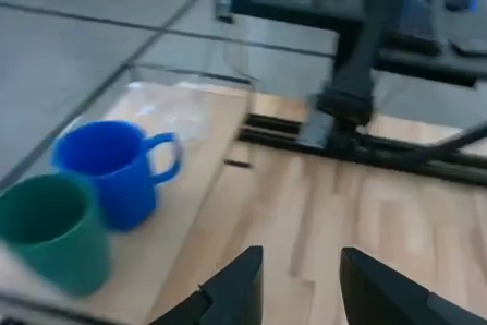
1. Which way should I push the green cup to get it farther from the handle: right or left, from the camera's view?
left
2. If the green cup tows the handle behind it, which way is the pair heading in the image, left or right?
left
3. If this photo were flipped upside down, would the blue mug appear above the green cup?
no
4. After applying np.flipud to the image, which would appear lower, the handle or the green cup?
the handle
